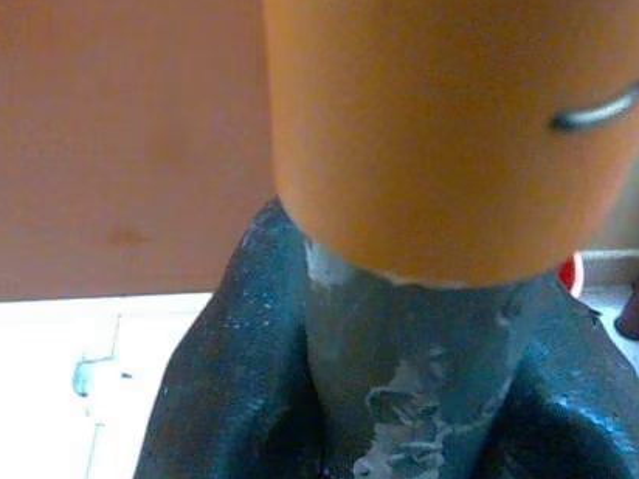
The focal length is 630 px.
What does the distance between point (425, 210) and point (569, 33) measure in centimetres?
1.8

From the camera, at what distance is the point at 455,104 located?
47 mm

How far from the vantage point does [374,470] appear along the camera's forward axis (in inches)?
2.68

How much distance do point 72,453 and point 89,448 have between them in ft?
0.07

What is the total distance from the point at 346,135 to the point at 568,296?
0.04 meters

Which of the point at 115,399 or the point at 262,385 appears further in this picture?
the point at 115,399

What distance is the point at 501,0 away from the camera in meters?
0.04

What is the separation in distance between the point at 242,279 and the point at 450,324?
0.02 m

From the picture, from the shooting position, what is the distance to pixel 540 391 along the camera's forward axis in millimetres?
62

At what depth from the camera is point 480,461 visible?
0.07 meters

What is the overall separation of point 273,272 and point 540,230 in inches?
1.12

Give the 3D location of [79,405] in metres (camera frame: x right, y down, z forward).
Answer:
(-0.345, 0.238, 0.930)

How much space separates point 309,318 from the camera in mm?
61

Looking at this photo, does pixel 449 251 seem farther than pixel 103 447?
No

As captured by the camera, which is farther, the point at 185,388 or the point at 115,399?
the point at 115,399

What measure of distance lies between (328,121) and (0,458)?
0.98 m

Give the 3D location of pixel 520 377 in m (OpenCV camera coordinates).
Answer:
(0.020, 0.014, 0.064)

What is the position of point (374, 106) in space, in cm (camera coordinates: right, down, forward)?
(0.4, -1.0, 4.9)

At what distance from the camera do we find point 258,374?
0.202 ft

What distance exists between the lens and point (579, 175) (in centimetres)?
5.1

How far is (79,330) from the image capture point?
1016mm
